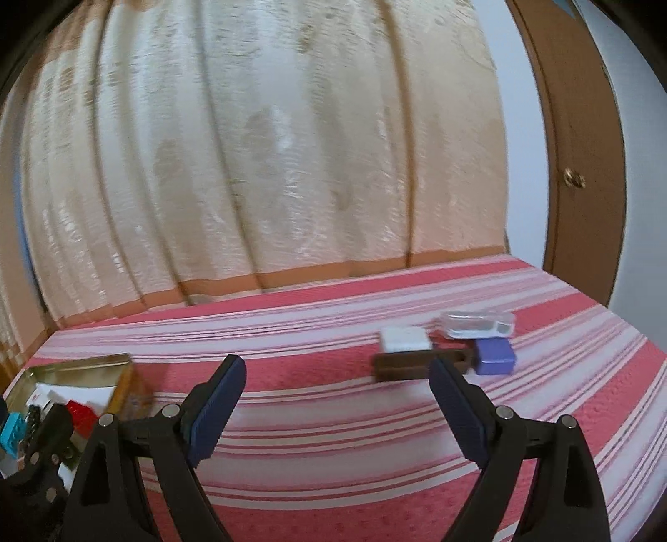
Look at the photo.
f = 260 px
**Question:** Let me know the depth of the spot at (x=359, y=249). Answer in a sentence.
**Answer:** That's 0.439 meters.

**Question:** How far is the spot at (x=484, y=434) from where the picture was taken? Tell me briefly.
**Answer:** Roughly 0.060 meters from the viewpoint.

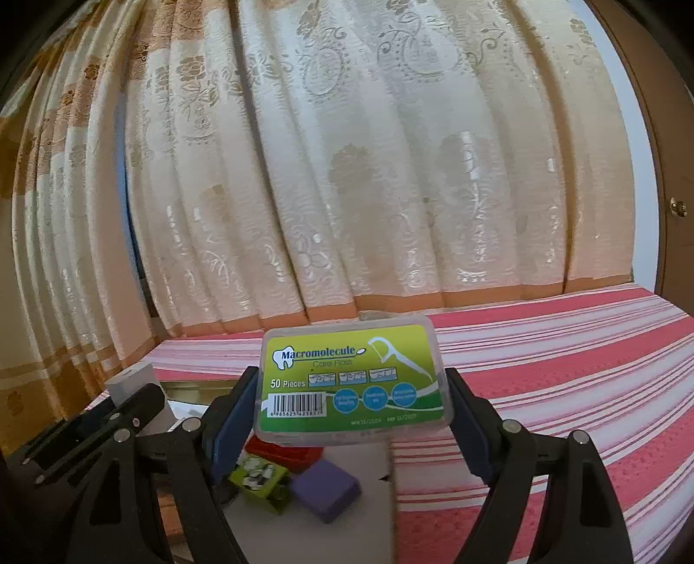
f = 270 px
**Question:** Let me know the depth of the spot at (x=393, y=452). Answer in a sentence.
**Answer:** That's 0.202 meters.

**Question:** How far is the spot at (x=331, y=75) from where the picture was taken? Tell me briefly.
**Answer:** Roughly 0.324 meters from the viewpoint.

